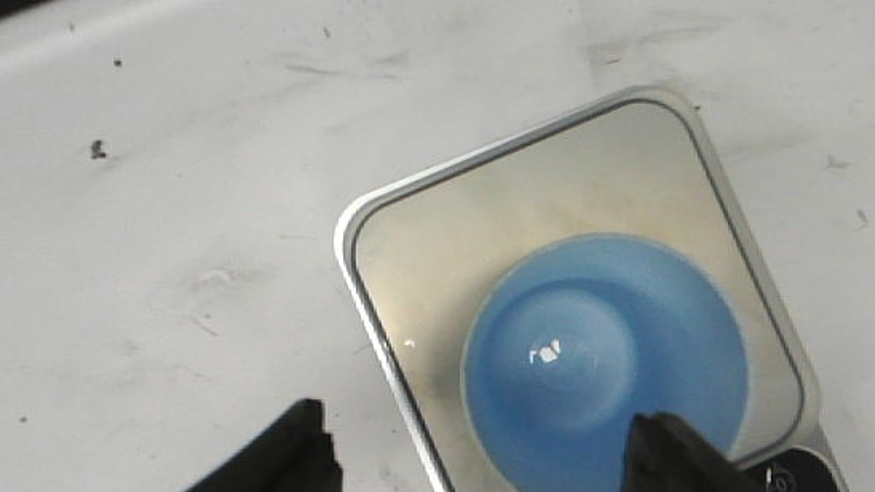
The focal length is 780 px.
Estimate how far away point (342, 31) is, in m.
0.323
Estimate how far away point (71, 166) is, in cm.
31.2
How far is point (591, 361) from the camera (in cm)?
27.9
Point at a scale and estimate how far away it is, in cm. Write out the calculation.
Pixel: (620, 174)
Endpoints: (420, 458), (780, 303)
Apparent span = √((780 − 420)² + (458 − 303)²) = 392 px
Physical span ≈ 14.3 cm
Depth = focal length × physical span ÷ apparent span = 780 × 14.3 ÷ 392 = 28.5 cm
